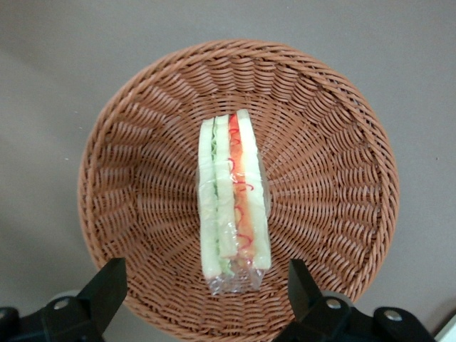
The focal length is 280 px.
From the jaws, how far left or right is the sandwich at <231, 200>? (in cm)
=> Probably 1.4cm to the right.
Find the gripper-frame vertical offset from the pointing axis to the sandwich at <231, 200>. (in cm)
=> Go 2.8cm up.
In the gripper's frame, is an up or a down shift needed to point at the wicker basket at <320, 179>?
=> Go up.
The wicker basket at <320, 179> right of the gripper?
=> Yes
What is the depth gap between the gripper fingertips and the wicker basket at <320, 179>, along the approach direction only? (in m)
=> 0.127m or so.
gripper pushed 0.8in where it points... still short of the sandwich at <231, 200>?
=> Yes
